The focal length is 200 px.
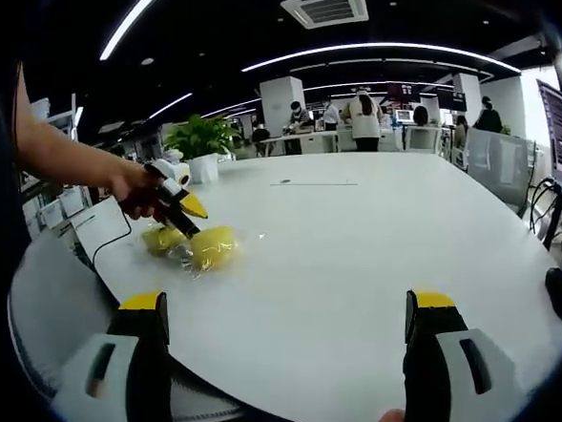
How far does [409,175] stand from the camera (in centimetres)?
57.1

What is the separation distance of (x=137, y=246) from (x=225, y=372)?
403 mm

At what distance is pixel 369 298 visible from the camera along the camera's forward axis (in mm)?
200

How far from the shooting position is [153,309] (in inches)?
3.02

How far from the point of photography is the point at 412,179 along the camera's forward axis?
53.3cm

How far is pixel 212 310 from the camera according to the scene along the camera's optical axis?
0.722 feet

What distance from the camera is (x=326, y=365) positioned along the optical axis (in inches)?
5.44

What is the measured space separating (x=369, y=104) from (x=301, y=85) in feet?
12.290

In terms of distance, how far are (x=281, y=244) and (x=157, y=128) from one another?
6662mm

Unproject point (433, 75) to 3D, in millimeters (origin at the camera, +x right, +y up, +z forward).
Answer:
(4509, 3995, 3606)

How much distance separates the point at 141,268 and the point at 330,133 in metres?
3.252

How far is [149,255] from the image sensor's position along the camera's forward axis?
360 millimetres

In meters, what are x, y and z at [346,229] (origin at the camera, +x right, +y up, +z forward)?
(0.118, -0.034, 0.346)

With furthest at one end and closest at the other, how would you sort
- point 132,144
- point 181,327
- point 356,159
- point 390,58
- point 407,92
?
point 132,144
point 390,58
point 407,92
point 356,159
point 181,327

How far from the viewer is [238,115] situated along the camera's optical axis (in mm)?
5383

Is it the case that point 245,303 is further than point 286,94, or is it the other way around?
point 286,94

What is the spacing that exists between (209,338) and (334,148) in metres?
3.494

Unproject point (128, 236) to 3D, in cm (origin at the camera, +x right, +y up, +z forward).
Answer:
(-45.1, -7.7, 46.5)

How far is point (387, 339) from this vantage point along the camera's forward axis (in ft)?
0.475

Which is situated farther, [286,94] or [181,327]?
[286,94]

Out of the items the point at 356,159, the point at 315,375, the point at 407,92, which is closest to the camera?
the point at 315,375

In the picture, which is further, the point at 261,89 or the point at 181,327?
the point at 261,89

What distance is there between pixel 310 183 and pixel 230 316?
492mm
